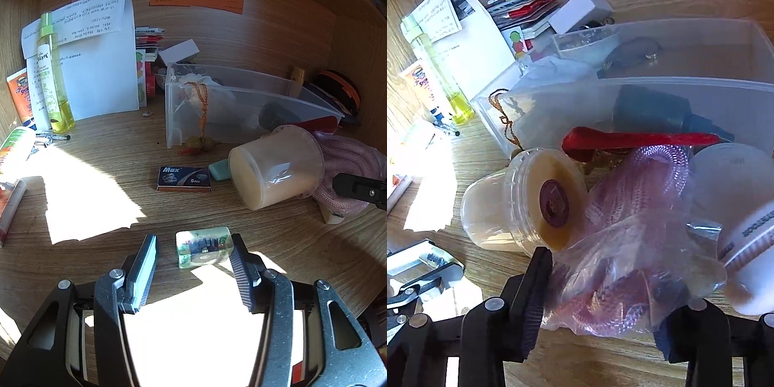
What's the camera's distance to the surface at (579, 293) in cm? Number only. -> 8.5
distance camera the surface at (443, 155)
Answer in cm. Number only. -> 33.6
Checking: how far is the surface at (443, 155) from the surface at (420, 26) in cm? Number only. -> 23.0
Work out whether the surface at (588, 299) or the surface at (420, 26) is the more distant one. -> surface at (420, 26)
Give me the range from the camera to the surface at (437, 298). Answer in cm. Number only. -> 17.1
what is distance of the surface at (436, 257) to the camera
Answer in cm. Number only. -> 19.0
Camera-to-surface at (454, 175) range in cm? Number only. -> 28.0
